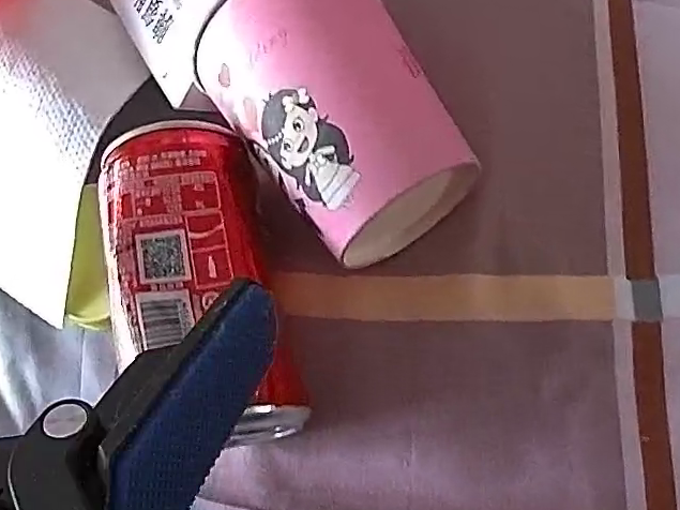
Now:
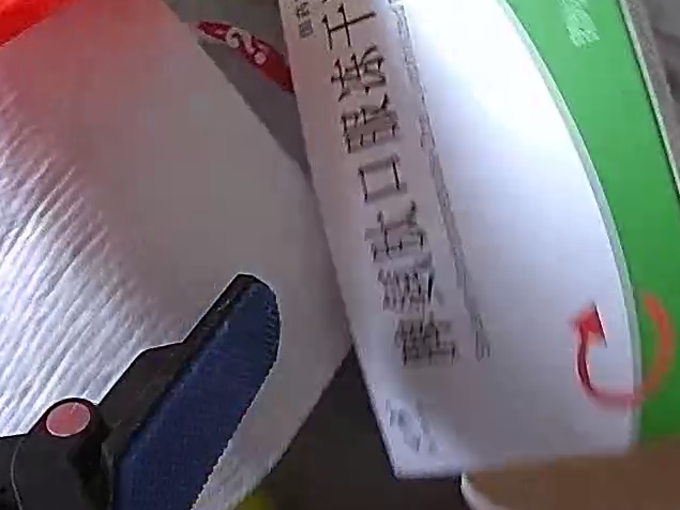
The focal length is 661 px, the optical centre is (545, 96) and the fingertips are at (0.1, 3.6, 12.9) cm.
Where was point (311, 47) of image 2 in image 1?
out of view
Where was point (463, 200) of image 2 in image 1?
out of view
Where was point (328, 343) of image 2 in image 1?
[137, 69]
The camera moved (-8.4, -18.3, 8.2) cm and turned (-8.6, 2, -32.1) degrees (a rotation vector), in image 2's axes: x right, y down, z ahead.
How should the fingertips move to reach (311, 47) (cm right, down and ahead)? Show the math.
Match in image 1: out of view, so can't triangulate
Depth: about 13.7 cm
Right of the camera: about -5.1 cm
Down from the camera: about -1.1 cm
From the fingertips = (right, down, depth) - fingertips = (-5.1, -1.1, 13.7) - (0.1, 3.6, 12.9) = (-5.2, -4.7, 0.8) cm
Is that point where the fingertips would close? no
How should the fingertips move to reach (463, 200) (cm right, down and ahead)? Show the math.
Match in image 1: out of view, so can't triangulate
Depth: about 12.4 cm
Right of the camera = (x - centre x) * depth / focal length = (463 - 545) * 12.4 / 661 = -1.5 cm
Down from the camera = (y - centre y) * depth / focal length = (200 - 96) * 12.4 / 661 = 2.0 cm
From the fingertips = (right, down, depth) - fingertips = (-1.5, 2.0, 12.4) - (0.1, 3.6, 12.9) = (-1.6, -1.6, -0.5) cm
Is that point where the fingertips would close? maybe
